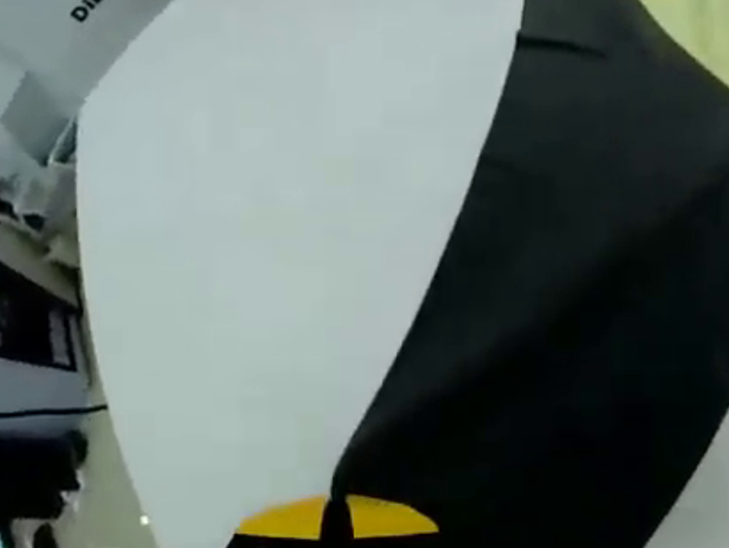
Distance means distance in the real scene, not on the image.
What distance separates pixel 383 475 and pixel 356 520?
0.032 m

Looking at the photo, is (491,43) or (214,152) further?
(214,152)

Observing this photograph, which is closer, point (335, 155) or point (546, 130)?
point (546, 130)

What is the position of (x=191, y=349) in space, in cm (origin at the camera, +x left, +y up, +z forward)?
(8.9, -3.7, 17.6)

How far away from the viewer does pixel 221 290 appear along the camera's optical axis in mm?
180

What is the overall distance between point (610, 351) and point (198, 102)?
0.318 metres

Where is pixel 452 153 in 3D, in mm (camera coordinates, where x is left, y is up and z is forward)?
(-37, 51, 152)

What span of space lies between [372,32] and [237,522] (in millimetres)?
279

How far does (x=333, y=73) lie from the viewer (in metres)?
0.204

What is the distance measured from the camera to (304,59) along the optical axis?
223 mm

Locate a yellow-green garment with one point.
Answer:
(726, 34)

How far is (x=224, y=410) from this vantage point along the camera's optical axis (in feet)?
0.508

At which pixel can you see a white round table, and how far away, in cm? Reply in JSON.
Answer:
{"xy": [292, 168], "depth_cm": 18.8}

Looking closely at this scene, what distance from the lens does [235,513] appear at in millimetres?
135

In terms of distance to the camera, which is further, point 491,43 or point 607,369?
point 491,43

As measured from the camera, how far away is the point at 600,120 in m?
0.127

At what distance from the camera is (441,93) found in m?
0.166

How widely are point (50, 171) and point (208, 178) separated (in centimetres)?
192.9

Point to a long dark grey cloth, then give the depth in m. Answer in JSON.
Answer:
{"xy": [592, 274], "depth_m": 0.108}

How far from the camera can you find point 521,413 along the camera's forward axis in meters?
0.104
